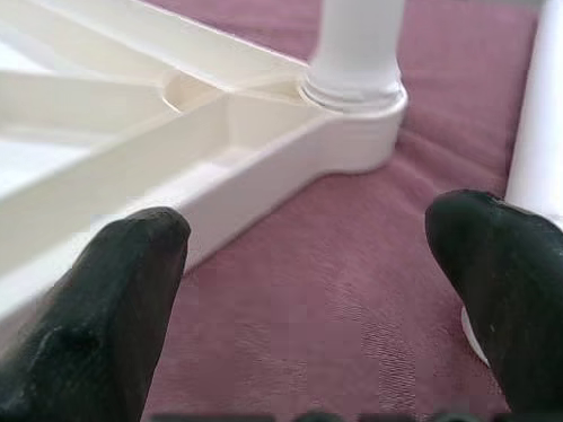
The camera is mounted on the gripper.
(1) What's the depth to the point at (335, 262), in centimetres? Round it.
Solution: 18
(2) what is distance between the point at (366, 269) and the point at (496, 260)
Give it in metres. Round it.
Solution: 0.10
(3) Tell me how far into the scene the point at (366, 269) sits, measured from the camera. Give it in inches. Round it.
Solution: 7
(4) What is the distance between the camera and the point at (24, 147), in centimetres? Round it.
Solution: 22
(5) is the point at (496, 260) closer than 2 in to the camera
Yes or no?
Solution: No.
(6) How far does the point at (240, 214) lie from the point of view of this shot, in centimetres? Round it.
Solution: 19
